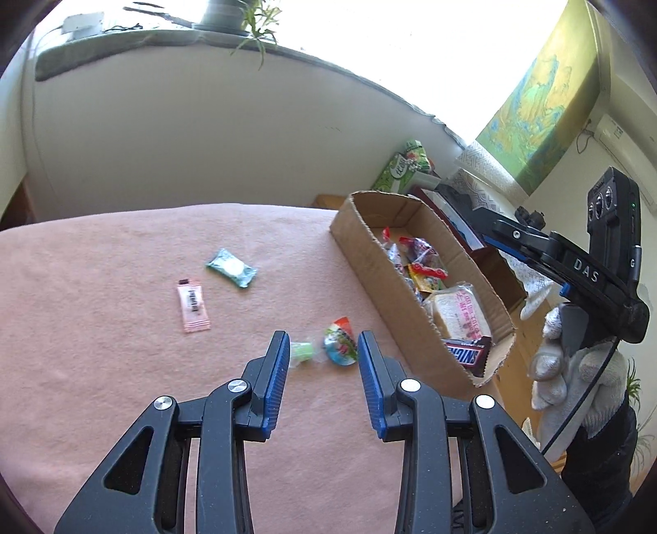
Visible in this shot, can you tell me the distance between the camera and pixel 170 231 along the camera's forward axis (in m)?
0.226

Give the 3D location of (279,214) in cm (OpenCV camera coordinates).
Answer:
(-5.5, -7.4, 30.7)

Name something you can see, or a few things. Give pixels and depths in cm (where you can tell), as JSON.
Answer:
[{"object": "strawberry-print sweet", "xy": [340, 347], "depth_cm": 21.2}, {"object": "cardboard box", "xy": [382, 279], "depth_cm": 25.7}, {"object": "pink sachet", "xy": [193, 306], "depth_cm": 19.2}, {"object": "teal packet", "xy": [231, 268], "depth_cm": 22.7}, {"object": "pink cloth", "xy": [103, 287]}]

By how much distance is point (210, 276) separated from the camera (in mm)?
218

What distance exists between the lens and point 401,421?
0.065 m

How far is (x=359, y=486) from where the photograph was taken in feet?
0.487

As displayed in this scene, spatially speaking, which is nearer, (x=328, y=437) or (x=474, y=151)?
(x=328, y=437)

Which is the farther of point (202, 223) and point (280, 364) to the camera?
point (202, 223)

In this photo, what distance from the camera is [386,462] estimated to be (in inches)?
6.68

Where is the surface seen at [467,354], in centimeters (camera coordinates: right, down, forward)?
(14.0, 7.9, 20.9)

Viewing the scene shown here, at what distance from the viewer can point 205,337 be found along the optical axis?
0.183 m

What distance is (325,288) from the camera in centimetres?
26.8

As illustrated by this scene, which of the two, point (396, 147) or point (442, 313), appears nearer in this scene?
point (442, 313)

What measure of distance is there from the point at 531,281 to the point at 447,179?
2.047 ft

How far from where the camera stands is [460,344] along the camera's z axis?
21.7 cm

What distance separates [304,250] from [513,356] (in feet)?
3.499

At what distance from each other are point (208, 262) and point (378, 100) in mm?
693

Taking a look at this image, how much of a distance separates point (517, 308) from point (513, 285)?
5.27 inches
